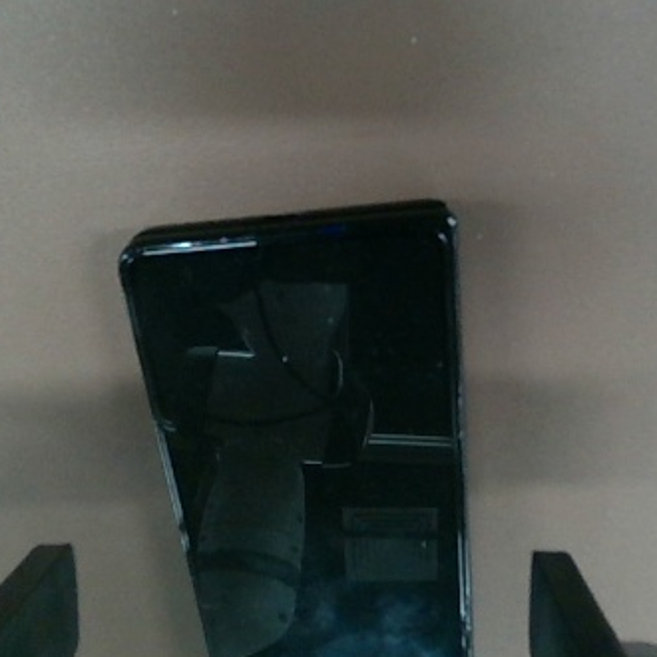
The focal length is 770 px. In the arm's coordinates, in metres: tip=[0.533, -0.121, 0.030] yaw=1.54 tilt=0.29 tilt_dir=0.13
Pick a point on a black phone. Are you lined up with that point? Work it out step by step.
Black phone: at (309, 466)
Going straight down, the gripper lands at: (310, 496)
Gap right in the picture ≈ 0.000 m
Gap up in the picture ≈ 0.009 m
Picture right, in the arm's axes = (cos(yaw), sin(yaw)) = (cos(1.54), sin(1.54)) = (0.031, 1.000)
Picture up, in the arm's axes = (-sin(yaw), cos(yaw)) = (-1.000, 0.031)
Move = gap right * picture right + gap up * picture up = 0.000 * (0.031, 1.000) + 0.009 * (-1.000, 0.031) = (-0.009, 0.000) m
Goal = tip + move = (0.533, -0.121) + (-0.009, 0.000) = (0.524, -0.121) m
Distance to move = sqrt((-0.009)^2 + 0.000^2) = 0.009 m
Lined up (within 0.02 m)? 0.009 < 0.02, so yes
